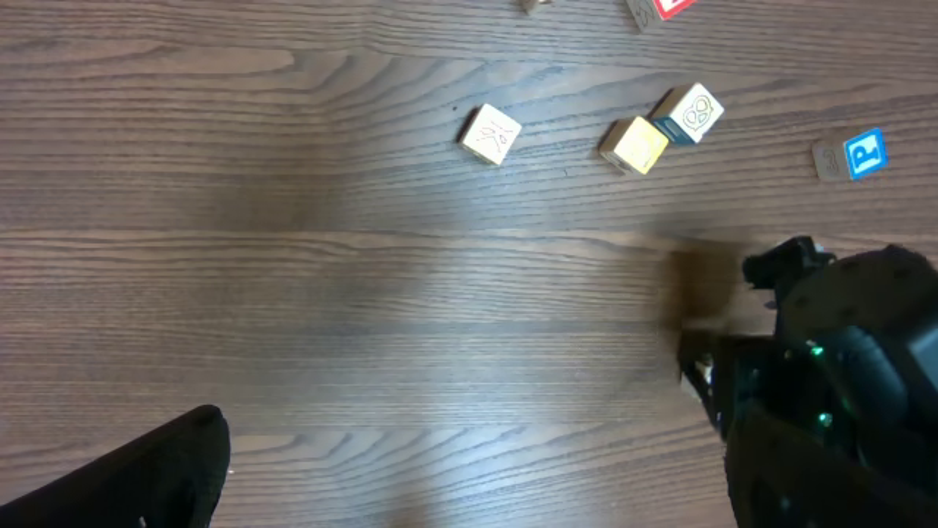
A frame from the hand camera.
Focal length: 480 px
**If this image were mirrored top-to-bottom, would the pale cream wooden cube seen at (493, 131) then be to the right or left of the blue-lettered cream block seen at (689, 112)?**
left

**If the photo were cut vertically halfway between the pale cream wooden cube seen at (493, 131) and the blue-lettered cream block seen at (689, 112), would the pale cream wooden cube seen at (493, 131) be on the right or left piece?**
left

